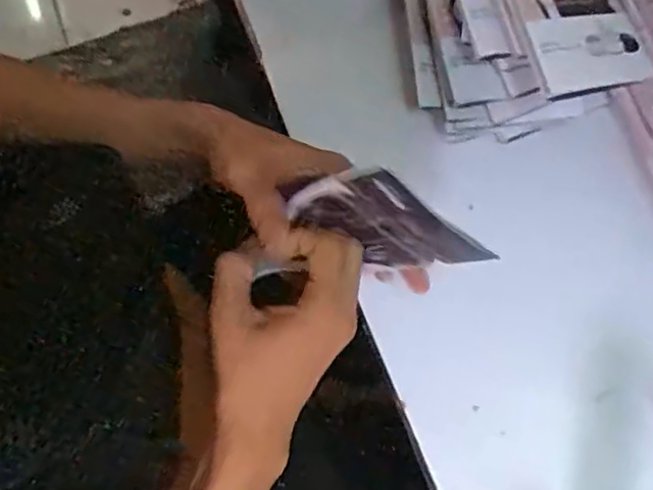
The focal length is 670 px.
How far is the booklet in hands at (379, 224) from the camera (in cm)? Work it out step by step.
Endpoints: (286, 197), (497, 258)
Actual span ≈ 12.4 cm
Apparent span = sqrt((497 - 286)^2 + (258 - 197)^2) = 220 px
Depth = focal length * actual span / apparent span = 670 * 12.4 / 220 = 37.8 cm
